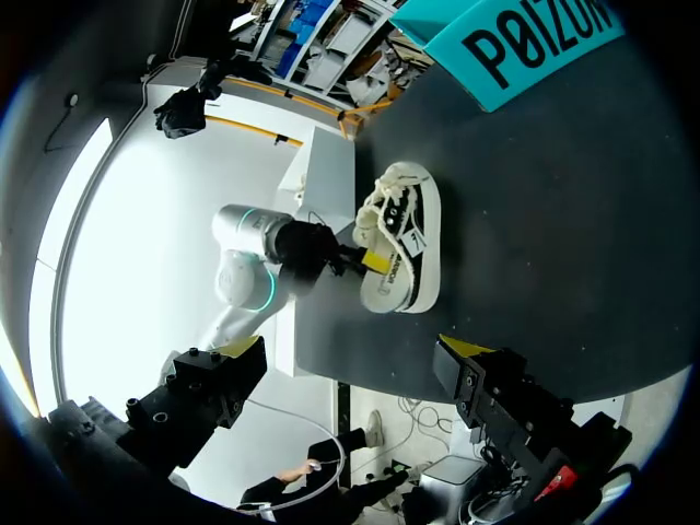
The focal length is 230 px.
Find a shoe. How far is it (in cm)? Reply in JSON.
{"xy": [403, 248], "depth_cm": 29.2}
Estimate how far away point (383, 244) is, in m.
0.341
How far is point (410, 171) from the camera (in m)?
0.347
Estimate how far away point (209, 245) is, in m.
1.412
